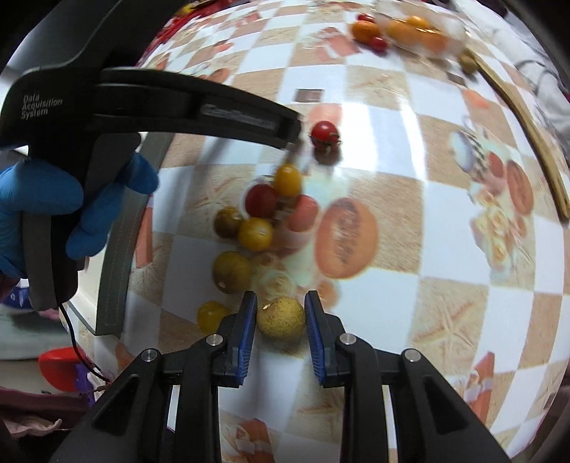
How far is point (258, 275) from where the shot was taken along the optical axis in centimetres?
14.0

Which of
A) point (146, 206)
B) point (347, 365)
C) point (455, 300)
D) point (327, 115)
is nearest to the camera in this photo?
point (347, 365)

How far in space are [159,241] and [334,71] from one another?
0.225 m

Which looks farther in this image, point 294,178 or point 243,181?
point 243,181

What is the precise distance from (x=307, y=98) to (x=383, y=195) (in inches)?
4.18

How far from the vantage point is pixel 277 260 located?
0.139 metres

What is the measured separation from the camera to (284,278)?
0.443ft

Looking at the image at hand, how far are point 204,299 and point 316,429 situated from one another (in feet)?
0.410

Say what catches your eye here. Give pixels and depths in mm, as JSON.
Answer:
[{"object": "pale yellow-green round fruit", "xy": [281, 319], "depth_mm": 104}]

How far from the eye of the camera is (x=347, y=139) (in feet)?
0.458

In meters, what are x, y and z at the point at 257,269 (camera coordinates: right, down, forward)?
(-0.014, 0.017, 0.141)

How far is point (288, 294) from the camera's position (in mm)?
132

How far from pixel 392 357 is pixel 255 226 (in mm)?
99

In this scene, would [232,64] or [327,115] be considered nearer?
[327,115]

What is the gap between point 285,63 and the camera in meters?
0.174

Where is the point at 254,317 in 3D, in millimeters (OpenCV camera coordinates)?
(-13, 38, 107)

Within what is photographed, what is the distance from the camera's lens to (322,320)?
0.288ft

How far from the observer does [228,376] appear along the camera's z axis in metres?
0.062
